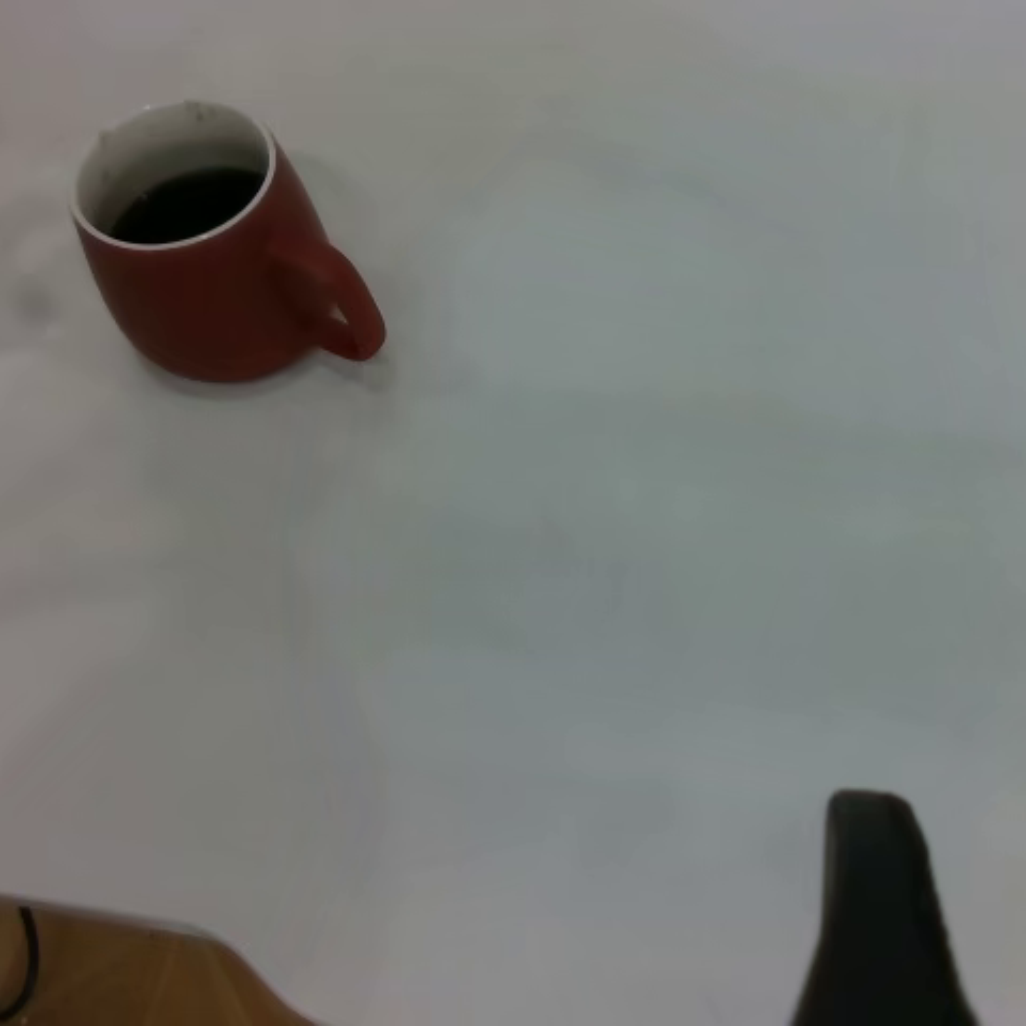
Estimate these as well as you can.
I'd like to know the width of the cup. Tell me briefly.

The cup has a width of 3.8 inches.

